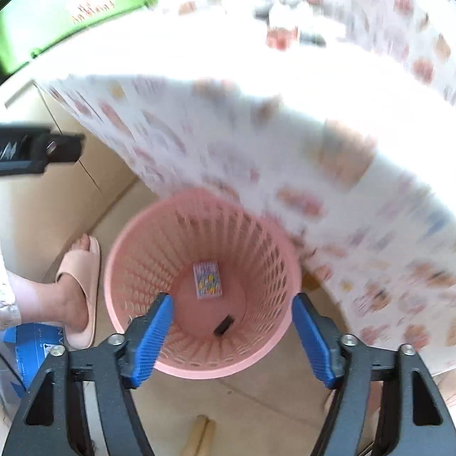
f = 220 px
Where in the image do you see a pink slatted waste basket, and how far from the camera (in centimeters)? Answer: 134,255, 29.4 cm
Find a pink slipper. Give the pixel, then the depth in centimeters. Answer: 80,264, 40.3 cm
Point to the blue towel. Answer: This image doesn't seem to have a blue towel in it.
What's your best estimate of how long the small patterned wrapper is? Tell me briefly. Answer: Around 7.5 cm, longest side.
